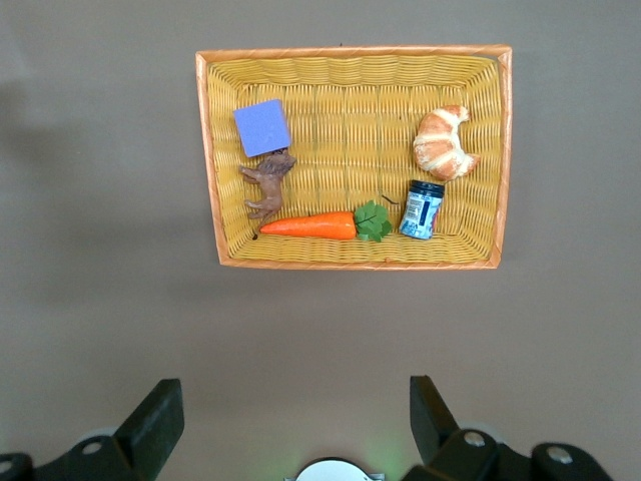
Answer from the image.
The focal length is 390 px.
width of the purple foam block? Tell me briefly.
The real-world width of the purple foam block is close to 2.4 in.
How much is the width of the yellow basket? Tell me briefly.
The yellow basket is approximately 15.4 in in width.
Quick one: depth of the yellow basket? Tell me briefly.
The yellow basket is at a depth of 21.5 in.
